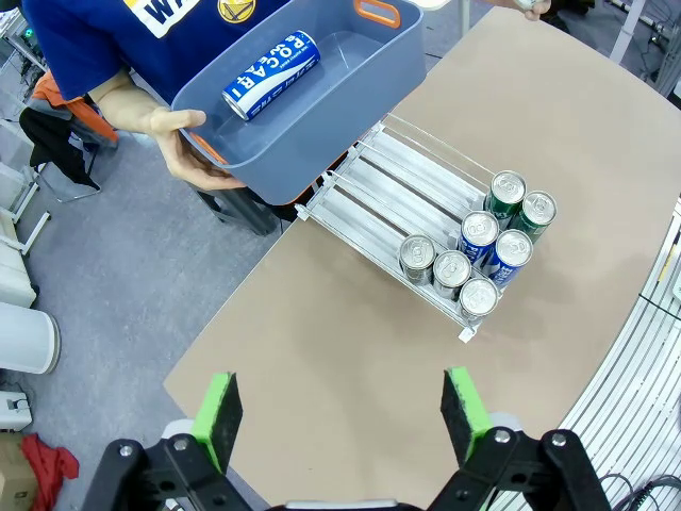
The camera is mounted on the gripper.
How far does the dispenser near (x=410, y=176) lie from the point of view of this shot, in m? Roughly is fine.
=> roughly 0.68 meters
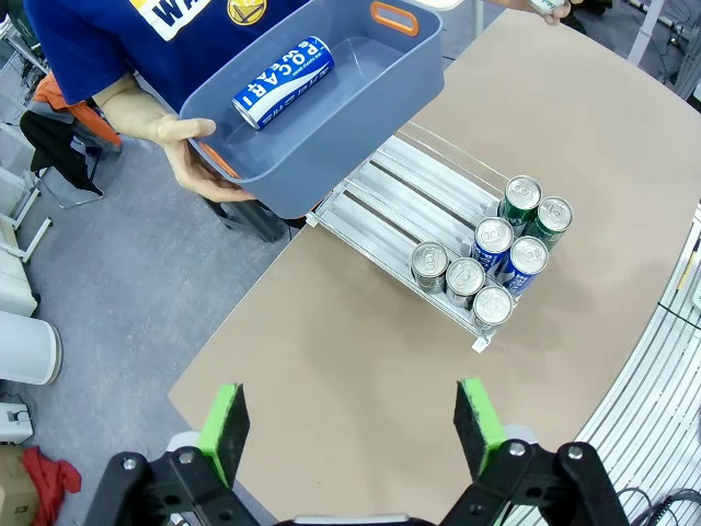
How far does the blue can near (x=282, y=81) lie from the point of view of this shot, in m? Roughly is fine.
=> roughly 0.44 meters
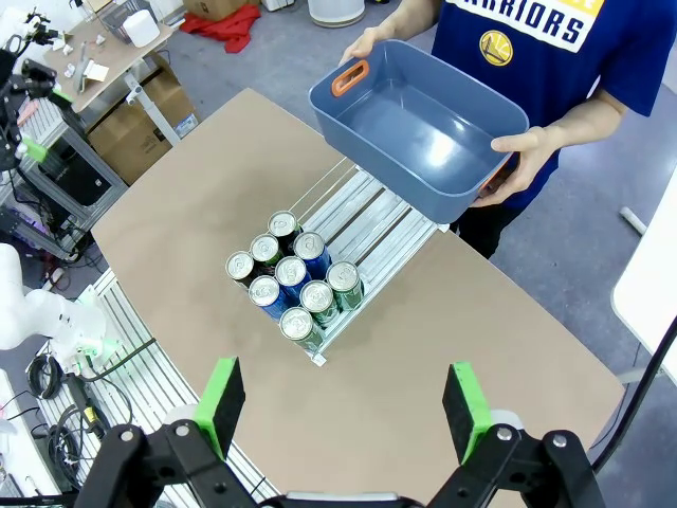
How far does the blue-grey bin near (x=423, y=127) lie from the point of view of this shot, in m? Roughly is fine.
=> roughly 0.58 meters
